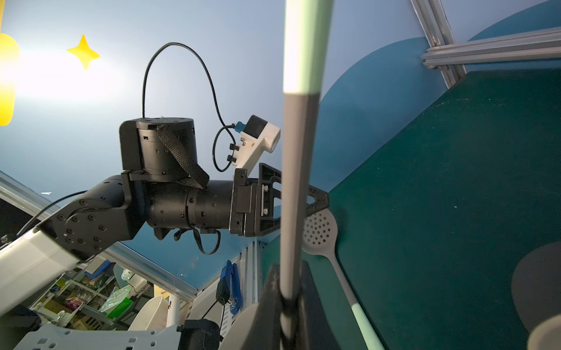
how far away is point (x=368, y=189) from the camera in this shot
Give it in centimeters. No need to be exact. Estimated at 47cm.
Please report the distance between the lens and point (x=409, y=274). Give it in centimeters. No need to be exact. Somewhere near 30cm.
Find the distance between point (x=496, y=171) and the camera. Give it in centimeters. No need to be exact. That's 31cm.
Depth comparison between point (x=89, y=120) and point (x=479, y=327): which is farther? Point (x=89, y=120), by depth.
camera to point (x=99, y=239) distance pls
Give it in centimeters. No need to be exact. Roughly 20cm from the viewpoint.
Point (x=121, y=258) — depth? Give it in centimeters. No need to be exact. Maybe 58cm.
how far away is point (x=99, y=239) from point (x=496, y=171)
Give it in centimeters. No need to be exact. They're about 54cm apart.
